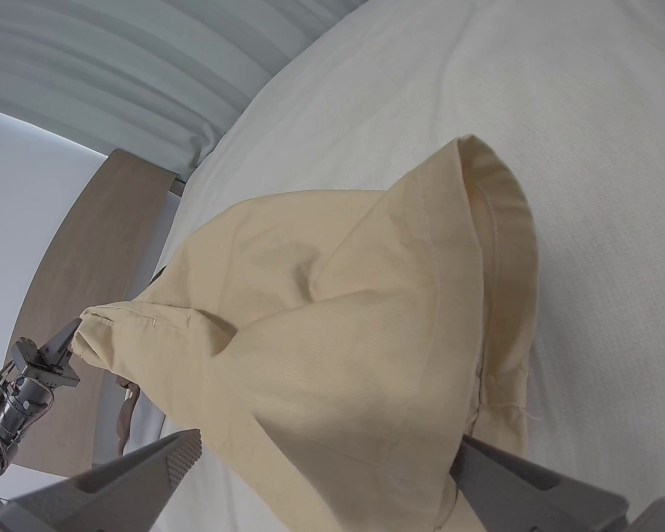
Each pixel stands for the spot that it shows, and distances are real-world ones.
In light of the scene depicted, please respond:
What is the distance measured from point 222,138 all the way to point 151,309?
44.70 inches

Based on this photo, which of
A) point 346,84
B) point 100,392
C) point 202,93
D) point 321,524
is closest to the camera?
point 321,524

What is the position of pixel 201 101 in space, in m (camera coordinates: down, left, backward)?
(-0.790, 0.589, -0.993)

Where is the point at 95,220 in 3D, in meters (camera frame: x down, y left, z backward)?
(-0.248, 1.037, -0.841)

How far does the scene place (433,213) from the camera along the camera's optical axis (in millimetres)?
84

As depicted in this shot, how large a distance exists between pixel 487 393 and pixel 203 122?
144.3 centimetres

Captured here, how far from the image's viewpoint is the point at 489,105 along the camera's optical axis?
0.15 meters

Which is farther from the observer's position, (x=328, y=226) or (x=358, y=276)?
(x=328, y=226)

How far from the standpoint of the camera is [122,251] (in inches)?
35.05

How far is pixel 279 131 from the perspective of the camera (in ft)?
1.48

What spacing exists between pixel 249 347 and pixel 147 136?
1.45 meters

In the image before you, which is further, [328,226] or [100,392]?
[100,392]

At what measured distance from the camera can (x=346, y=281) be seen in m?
0.12

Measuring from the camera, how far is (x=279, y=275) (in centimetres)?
15.0

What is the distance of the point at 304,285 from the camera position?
140 mm

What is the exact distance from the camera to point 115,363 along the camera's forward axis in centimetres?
20.4

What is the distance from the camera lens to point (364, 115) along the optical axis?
0.26 m

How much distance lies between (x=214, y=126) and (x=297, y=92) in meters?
0.84

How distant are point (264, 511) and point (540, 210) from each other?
271 millimetres

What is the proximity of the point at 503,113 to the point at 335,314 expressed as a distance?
0.17 m

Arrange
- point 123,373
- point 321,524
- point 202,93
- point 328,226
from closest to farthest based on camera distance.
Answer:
point 321,524
point 328,226
point 123,373
point 202,93

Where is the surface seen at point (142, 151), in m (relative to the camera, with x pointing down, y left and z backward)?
(-0.632, 0.963, -1.061)

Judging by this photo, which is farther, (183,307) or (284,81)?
(284,81)
